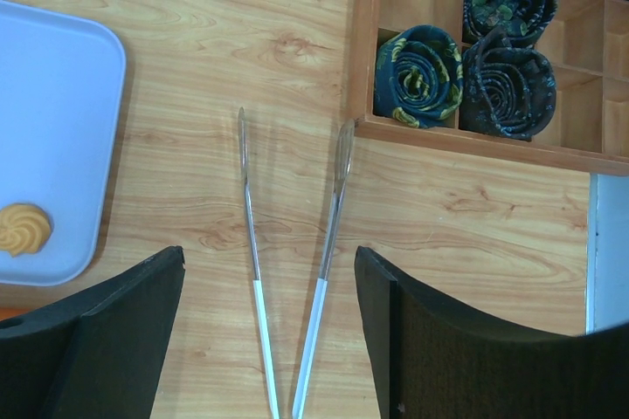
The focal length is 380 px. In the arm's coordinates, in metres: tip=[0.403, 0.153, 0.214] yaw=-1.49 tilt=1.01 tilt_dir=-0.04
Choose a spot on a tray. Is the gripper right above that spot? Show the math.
Tray: at (20, 65)
Spot straight below the gripper: (235, 256)
Offset right in the picture ≈ -0.182 m
Offset up in the picture ≈ 0.156 m
Picture right, in the arm's axes = (cos(yaw), sin(yaw)) = (cos(-1.49), sin(-1.49)) = (0.081, -0.997)
Picture up, in the arm's axes = (-sin(yaw), cos(yaw)) = (0.997, 0.081)
Move = offset right * picture right + offset up * picture up = -0.182 * (0.081, -0.997) + 0.156 * (0.997, 0.081) = (0.141, 0.194) m
New position = tip + move = (0.403, 0.153) + (0.141, 0.194) = (0.544, 0.347) m
Length of the move = sqrt(0.141^2 + 0.194^2) = 0.240 m
Lined up (within 0.02 m)? 0.240 >= 0.02, so no
